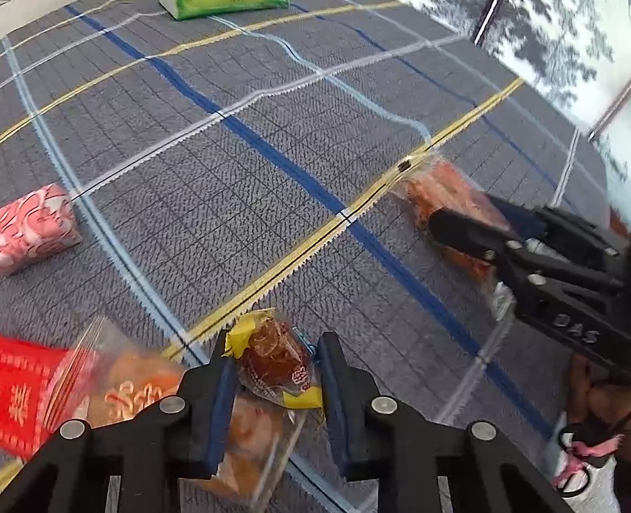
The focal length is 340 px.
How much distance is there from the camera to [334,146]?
215 millimetres

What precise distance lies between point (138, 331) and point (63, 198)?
82mm

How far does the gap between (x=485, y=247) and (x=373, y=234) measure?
6.4 cm

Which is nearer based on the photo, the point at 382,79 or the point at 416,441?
the point at 416,441

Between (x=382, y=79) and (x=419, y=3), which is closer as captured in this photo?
(x=382, y=79)

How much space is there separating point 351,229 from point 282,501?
14.3 centimetres

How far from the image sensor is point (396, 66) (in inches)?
11.57

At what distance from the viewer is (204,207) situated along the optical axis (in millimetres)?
175

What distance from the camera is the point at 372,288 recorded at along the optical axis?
0.567 ft

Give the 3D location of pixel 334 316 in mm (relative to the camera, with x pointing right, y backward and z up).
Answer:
(9, -161, -29)

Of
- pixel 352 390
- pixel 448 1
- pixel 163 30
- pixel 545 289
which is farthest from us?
pixel 448 1

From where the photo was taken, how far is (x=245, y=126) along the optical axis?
208 millimetres

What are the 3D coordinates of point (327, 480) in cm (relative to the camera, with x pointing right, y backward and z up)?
(0.8, -12.5, -9.8)

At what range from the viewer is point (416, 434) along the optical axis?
0.068 meters

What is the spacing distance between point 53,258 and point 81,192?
4.5 centimetres

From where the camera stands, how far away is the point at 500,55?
71.4 centimetres

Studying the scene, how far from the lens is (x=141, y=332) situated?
0.450 ft

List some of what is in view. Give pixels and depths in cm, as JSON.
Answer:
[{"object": "plaid tablecloth", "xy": [226, 169], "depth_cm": 18.9}, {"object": "pink packet", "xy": [33, 225], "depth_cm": 12.2}]
